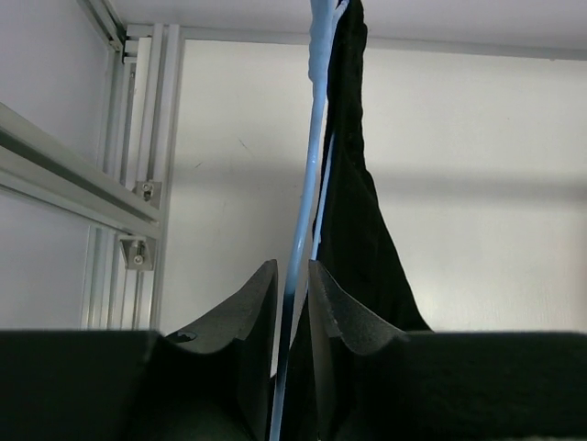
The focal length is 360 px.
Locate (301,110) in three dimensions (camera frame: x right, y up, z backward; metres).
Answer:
(0.009, 0.182, -0.566)

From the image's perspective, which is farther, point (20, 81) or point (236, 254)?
point (236, 254)

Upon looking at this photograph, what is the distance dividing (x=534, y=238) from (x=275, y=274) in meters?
0.570

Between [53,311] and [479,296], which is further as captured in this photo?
[479,296]

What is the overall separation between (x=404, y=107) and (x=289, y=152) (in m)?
0.203

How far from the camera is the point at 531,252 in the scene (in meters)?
0.554

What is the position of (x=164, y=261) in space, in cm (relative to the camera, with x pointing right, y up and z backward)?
(-18.7, -5.0, -51.2)

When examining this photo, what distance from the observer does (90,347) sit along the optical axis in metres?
0.033

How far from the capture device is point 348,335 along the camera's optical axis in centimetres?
7.5

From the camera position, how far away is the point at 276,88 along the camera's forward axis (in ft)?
1.869

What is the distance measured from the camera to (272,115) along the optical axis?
0.561 meters

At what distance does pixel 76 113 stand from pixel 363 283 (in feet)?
1.526

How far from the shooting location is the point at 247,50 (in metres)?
0.578

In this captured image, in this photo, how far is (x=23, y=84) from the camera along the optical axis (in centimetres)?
39.7

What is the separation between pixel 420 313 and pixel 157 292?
1.213 feet

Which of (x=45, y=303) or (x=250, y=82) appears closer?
(x=45, y=303)

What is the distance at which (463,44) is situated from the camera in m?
0.610

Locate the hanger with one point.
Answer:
(308, 184)
